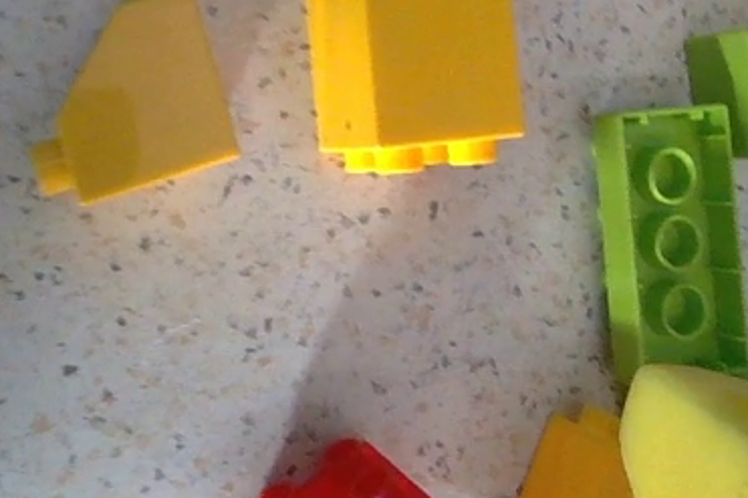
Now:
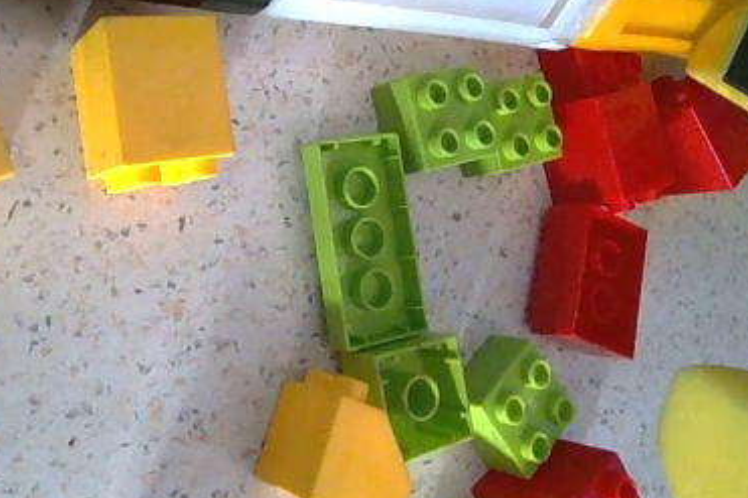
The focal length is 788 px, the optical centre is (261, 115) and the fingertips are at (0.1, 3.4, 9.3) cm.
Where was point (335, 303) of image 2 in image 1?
[629, 325]
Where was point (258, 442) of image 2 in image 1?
[513, 487]
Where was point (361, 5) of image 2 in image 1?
out of view
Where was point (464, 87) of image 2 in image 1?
out of view
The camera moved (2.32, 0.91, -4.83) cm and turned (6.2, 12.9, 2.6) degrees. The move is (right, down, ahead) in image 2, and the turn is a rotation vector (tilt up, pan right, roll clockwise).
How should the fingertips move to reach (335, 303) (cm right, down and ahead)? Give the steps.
In image 1: (629, 325)
Lens distortion: small
With the camera's turn undone = (629, 325) rotated by (-6.2, -12.9, -2.6) degrees = (449, 387)
Disparity in x = 449 - 335 = 114 px
Pixels from centre = 449 - 261 = 188 px
Depth = (focal length × move right - pixels from centre × move ahead) / disparity = (788 × 2.32 - 188 × (-4.83)) / 114 = (1828.16 - (-908.04)) / 114 = 2736.2 / 114 = 24.0 cm
Right of the camera = (x - centre x) × depth / focal length = (335 - 261) × 24.0 / 788 = 2.3 cm
Down from the camera = (y - centre y) × depth / focal length = (303 - 115) × 24.0 / 788 = 5.7 cm
From the fingertips = (right, down, depth) - fingertips = (2.3, 5.7, 24.0) - (0.1, 3.4, 9.3) = (2.2, 2.3, 14.7) cm
Between the fingers? no
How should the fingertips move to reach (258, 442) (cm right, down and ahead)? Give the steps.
In image 1: (513, 487)
Lens distortion: small
With the camera's turn undone = (513, 487) rotated by (-6.2, -12.9, -2.6) degrees = (355, 568)
Disparity in y = 568 - 442 = 126 px
Pixels from centre = 568 - 115 = 453 px
Depth = (focal length × move down - pixels from centre × move ahead) / disparity = (788 × 0.91 - 453 × (-4.83)) / 126 = (717.08 - (-2187.99)) / 126 = 2905.07 / 126 = 23.1 cm
Right of the camera = (x - centre x) × depth / focal length = (258 - 261) × 23.1 / 788 = -0.1 cm
Down from the camera = (y - centre y) × depth / focal length = (442 - 115) × 23.1 / 788 = 9.6 cm
From the fingertips = (right, down, depth) - fingertips = (-0.1, 9.6, 23.1) - (0.1, 3.4, 9.3) = (-0.2, 6.2, 13.8) cm
Between the fingers? no
